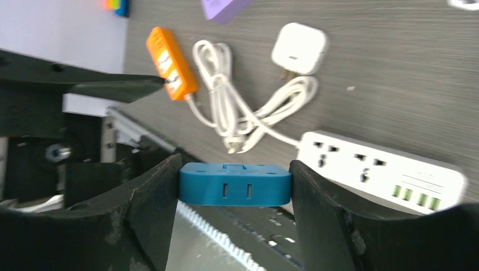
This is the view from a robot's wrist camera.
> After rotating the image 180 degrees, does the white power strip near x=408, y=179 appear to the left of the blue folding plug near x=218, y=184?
Yes.
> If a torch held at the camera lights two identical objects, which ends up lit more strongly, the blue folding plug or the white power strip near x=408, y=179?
The blue folding plug.
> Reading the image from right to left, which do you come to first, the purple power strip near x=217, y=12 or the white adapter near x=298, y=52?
The white adapter.
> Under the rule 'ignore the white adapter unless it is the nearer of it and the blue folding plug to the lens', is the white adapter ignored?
Yes.
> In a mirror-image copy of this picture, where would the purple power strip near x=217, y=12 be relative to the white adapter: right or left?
Right.
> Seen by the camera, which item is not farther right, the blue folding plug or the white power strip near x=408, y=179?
The blue folding plug.
